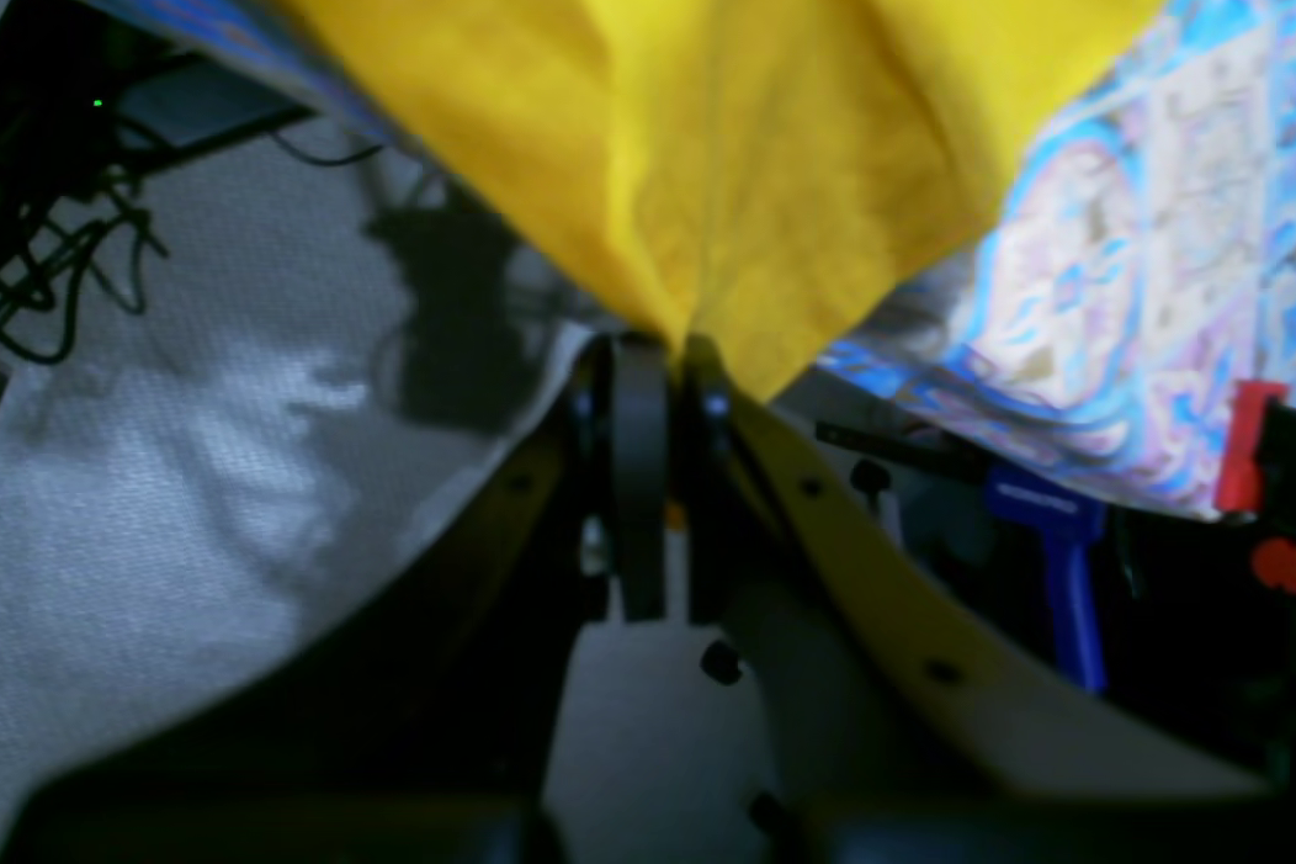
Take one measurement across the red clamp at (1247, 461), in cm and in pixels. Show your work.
Real size ≈ 5.5 cm
Endpoints: (1238, 512), (1263, 381)
Size in the image = √((1263 - 1238)² + (512 - 381)²) = 133 px
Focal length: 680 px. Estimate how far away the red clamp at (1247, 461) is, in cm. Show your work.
Distance = focal length × real size / size in the image = 680 × 5.5 / 133 = 28.1 cm
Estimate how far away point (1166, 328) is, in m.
0.232
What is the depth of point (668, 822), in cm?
112.3
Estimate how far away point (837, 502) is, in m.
0.077
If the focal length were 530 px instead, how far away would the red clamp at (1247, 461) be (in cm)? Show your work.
Distance = focal length × real size / size in the image = 530 × 5.5 / 133 = 21.9 cm
